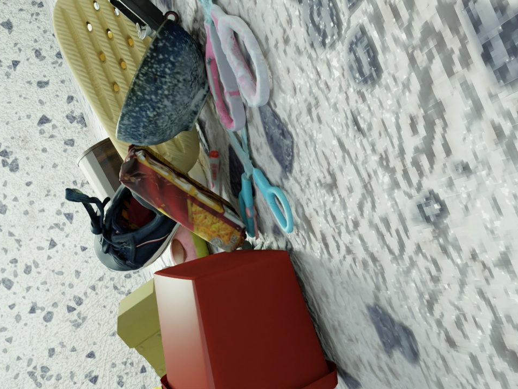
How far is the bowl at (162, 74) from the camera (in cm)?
44.2
